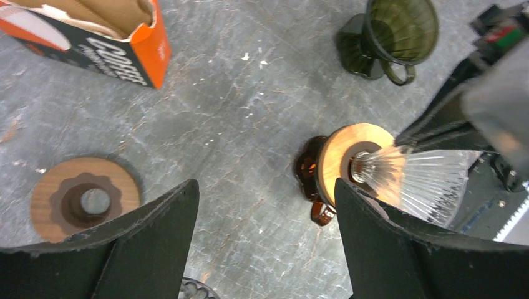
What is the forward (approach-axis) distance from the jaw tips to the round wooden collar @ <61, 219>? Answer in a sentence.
Counting only the direction the gripper points, the round wooden collar @ <61, 219> is ahead of the jaw tips by 4 centimeters.

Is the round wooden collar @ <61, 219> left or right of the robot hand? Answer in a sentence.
Compared with the jaws, the round wooden collar @ <61, 219> is off to the left.

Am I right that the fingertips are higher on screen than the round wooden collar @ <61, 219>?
Yes.

